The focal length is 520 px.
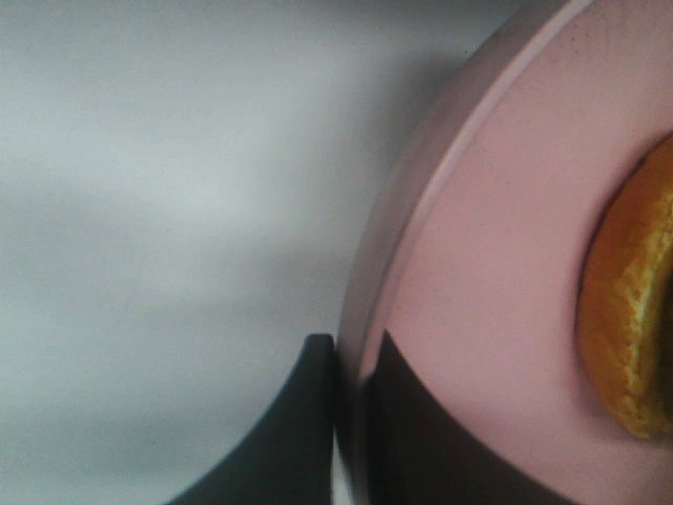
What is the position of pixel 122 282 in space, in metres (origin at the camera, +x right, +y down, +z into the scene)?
(-0.071, 0.016, 0.175)

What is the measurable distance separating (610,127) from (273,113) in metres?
0.108

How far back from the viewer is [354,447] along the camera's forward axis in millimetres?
82

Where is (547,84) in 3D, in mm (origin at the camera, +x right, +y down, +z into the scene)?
(46, -33, 117)

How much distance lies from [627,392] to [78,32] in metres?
0.182

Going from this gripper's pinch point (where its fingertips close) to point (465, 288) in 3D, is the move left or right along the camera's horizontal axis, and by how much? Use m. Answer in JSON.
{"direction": "right", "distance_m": 0.031}

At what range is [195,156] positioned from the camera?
0.178 meters

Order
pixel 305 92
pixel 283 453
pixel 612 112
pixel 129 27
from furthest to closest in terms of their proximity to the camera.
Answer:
pixel 305 92
pixel 129 27
pixel 612 112
pixel 283 453

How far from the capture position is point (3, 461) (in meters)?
0.170

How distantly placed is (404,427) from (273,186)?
0.419 feet

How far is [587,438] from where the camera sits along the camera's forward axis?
0.153m

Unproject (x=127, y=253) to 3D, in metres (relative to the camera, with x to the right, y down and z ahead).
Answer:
(-0.069, 0.006, 0.174)

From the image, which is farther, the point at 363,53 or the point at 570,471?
the point at 363,53

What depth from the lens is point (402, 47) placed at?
8.14 inches

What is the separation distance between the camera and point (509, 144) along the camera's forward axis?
0.119m

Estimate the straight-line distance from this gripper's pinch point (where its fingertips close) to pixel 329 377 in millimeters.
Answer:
25

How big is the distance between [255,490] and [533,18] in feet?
0.277

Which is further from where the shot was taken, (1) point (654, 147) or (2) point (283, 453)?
(1) point (654, 147)

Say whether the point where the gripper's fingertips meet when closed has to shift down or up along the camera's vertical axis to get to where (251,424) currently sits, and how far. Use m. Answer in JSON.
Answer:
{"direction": "down", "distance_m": 0.046}

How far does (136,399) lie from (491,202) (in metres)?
0.142

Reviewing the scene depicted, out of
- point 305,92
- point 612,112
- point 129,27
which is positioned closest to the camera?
point 612,112

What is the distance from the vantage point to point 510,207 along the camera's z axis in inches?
5.02

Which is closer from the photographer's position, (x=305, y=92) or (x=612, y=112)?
(x=612, y=112)

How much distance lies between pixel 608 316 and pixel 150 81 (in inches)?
5.90

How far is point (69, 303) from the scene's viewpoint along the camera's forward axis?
16.9 centimetres

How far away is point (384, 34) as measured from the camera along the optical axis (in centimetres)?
20.1

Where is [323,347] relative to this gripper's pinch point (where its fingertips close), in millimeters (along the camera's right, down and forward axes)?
(-3, -8, -14)
